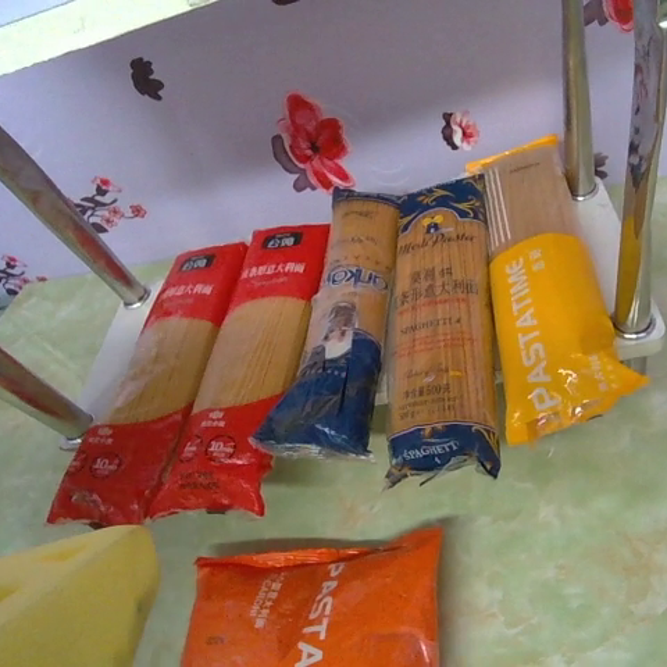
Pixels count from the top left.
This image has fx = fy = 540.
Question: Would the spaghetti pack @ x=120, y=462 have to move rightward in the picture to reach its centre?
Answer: Yes

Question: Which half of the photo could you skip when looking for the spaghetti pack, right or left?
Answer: Right

